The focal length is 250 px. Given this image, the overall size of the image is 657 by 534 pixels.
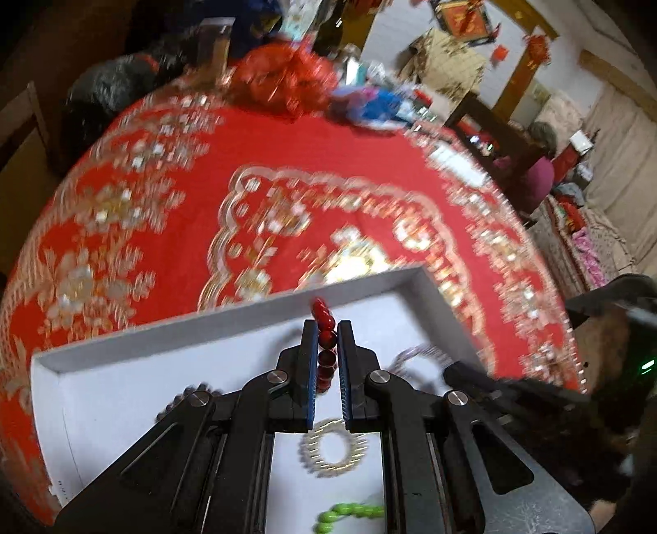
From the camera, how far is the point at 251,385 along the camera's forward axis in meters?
0.075

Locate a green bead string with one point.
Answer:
(349,513)

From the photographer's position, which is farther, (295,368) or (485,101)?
(485,101)

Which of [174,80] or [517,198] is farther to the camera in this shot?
[517,198]

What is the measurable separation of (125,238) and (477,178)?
0.645 meters

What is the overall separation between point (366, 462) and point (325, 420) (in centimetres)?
4.5

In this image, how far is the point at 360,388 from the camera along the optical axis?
7.7cm

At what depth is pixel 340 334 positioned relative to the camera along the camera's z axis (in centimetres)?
11.0

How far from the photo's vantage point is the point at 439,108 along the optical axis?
2.261 m

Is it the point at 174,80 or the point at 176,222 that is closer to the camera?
the point at 176,222

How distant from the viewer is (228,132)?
0.322m

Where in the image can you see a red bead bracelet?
(325, 328)

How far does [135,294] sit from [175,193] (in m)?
0.124

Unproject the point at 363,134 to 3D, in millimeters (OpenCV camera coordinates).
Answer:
(73, -254, 425)

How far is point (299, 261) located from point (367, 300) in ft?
0.228

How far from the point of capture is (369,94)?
15.57 inches

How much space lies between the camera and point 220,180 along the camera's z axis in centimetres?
25.8

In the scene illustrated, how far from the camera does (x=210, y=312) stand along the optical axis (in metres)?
0.143

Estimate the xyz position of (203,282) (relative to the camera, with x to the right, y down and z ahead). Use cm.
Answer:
(-9.8, 1.0, 18.8)
